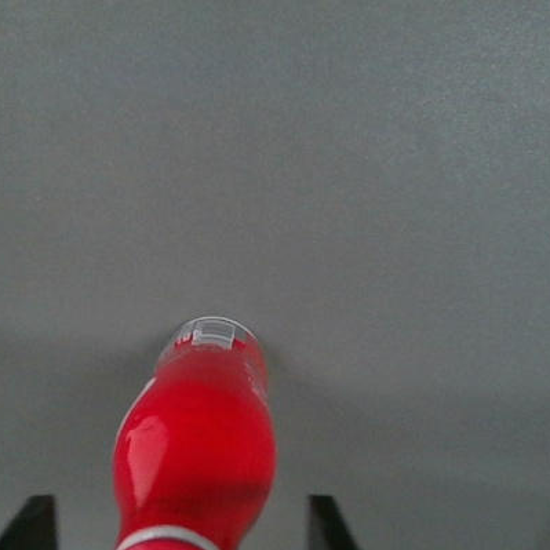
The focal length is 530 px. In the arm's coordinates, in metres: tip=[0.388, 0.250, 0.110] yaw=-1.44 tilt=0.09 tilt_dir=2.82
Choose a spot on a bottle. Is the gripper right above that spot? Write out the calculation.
Bottle: at (190, 474)
Where the gripper would land: (200, 382)
Error right in the picture ≈ 0.006 m
Error up in the picture ≈ 0.015 m, after correcting for the viewing angle (in raw pixels, the point is below the landing spot)
Picture right, in the arm's axes = (cos(yaw), sin(yaw)) = (cos(-1.44), sin(-1.44)) = (0.130, -0.991)
Picture up, in the arm's axes = (-sin(yaw), cos(yaw)) = (0.991, 0.130)
Move = error right · picture right + error up · picture up = 0.006 · (0.130, -0.991) + 0.015 · (0.991, 0.130) = (0.016, -0.004) m
New position = tip + move = (0.388, 0.250) + (0.016, -0.004) = (0.404, 0.246) m
Length of the move = √(0.016² + (-0.004)²) = 0.016 m
Lined up (within 0.02 m)? 0.016 < 0.02, so yes
